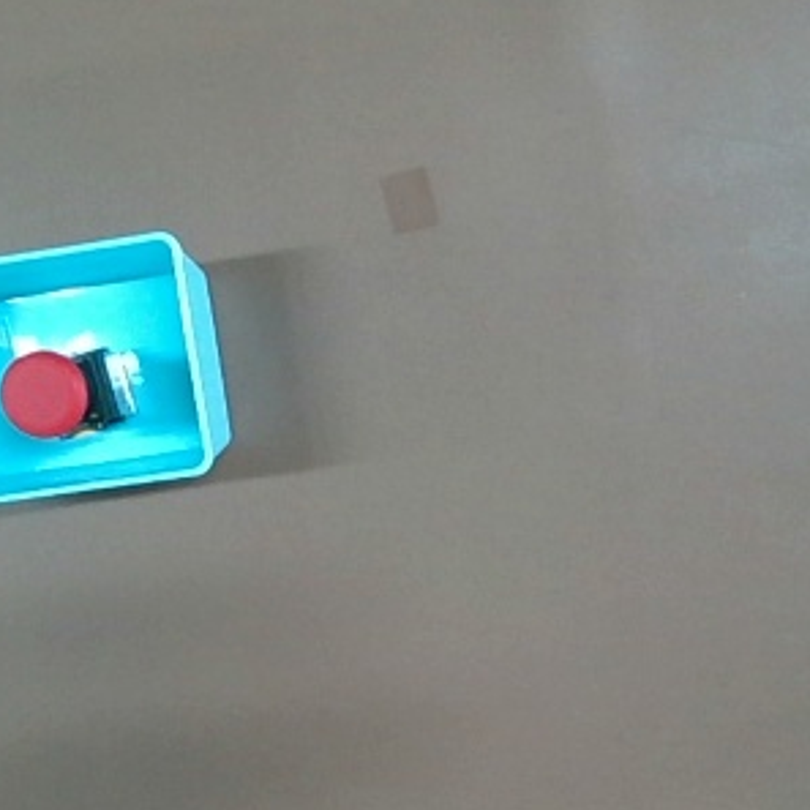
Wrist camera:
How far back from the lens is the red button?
About 0.463 m.

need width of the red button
About 0.038 m.

